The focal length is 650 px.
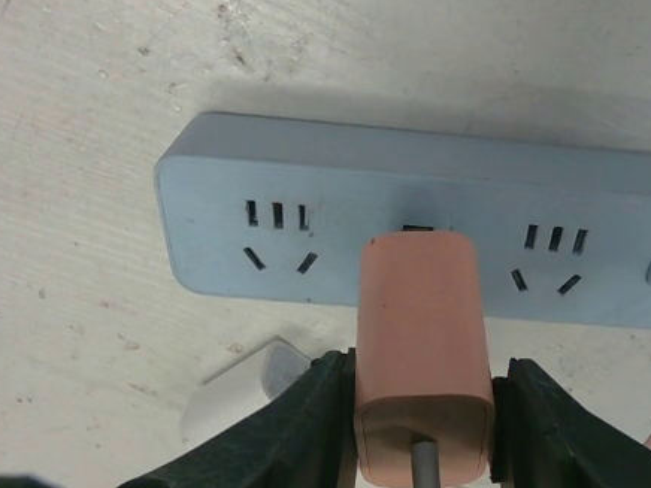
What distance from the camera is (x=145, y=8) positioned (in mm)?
169

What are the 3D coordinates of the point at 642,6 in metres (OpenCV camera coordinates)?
(0.076, -0.057, 0.148)

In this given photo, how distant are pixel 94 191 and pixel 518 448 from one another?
0.490 ft

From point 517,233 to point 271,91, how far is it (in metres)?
0.074

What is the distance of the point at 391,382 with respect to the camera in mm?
120

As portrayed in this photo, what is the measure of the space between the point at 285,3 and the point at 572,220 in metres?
0.087

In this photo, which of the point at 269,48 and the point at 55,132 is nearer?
the point at 269,48

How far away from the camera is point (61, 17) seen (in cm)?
17.3

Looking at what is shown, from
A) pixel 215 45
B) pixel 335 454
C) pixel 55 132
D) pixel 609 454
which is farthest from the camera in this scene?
pixel 55 132

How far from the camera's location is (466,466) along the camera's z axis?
0.128 m

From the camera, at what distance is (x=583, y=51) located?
156 millimetres

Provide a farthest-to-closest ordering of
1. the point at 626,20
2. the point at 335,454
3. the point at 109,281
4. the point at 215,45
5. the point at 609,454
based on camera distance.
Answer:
the point at 109,281
the point at 215,45
the point at 626,20
the point at 335,454
the point at 609,454

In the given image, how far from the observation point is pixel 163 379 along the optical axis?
0.825 ft

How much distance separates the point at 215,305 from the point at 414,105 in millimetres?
98

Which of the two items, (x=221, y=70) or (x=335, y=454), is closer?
(x=335, y=454)

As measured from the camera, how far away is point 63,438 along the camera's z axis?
0.923 ft

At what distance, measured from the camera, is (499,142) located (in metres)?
0.169

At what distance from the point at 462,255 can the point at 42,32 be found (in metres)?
0.118

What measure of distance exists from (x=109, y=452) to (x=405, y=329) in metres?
0.200

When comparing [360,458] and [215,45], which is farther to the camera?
[215,45]

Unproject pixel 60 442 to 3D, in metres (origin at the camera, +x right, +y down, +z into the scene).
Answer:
(-0.107, 0.082, 0.283)

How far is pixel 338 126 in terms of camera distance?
0.174m

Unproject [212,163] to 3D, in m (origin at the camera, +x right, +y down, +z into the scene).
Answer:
(-0.025, -0.019, 0.160)
